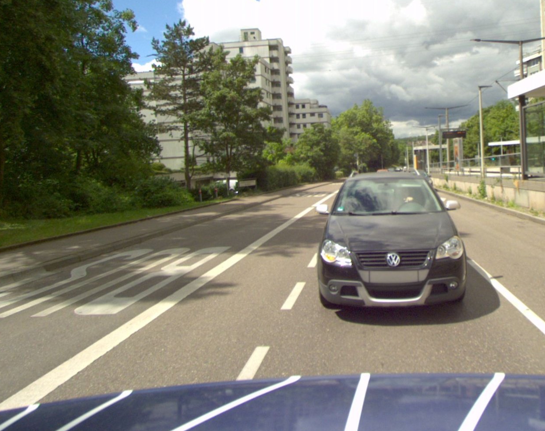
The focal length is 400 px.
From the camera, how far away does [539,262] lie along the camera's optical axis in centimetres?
585

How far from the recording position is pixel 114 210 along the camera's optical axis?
20717 mm

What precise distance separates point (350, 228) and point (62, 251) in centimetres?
742

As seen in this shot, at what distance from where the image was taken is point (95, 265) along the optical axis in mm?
8949

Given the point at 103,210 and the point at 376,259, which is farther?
the point at 103,210

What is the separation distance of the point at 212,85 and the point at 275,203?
8946 millimetres

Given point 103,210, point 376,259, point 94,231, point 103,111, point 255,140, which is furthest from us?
point 255,140

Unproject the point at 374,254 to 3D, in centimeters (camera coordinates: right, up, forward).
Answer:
(105, -40, 394)

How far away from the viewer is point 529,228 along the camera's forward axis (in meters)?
8.89

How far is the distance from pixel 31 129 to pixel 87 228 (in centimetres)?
599

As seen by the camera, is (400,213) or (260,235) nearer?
(400,213)

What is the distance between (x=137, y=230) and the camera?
12781mm

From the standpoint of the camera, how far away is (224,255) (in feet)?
29.0

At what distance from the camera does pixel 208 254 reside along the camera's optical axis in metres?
9.16

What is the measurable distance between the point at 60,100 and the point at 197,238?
10185 millimetres

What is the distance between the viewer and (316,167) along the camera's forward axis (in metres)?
49.9

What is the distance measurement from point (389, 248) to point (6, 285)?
6065 millimetres

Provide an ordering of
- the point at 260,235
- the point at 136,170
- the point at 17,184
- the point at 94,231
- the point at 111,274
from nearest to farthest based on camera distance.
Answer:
1. the point at 111,274
2. the point at 260,235
3. the point at 94,231
4. the point at 17,184
5. the point at 136,170

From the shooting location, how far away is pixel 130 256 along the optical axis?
9.62 metres

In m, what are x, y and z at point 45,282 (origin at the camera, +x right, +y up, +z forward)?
(-3.56, -1.05, 7.80)

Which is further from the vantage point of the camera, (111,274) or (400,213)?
(111,274)

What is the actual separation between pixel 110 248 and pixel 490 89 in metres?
15.0

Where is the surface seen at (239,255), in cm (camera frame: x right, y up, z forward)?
(-56, -80, 866)
